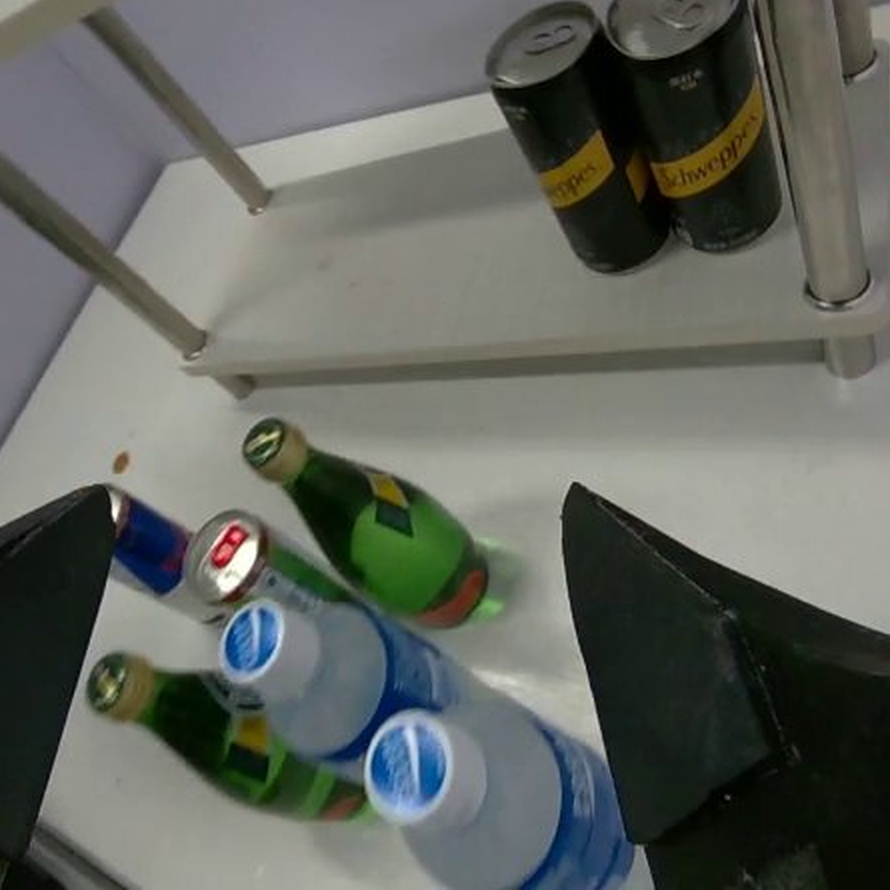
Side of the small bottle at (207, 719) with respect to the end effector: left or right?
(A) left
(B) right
A

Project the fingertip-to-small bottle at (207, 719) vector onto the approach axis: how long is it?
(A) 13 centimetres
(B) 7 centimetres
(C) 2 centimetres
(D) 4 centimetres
D

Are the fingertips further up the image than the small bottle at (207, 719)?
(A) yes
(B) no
A

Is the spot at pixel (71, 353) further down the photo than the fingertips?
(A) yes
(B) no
B

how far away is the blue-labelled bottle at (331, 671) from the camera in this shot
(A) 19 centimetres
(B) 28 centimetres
B

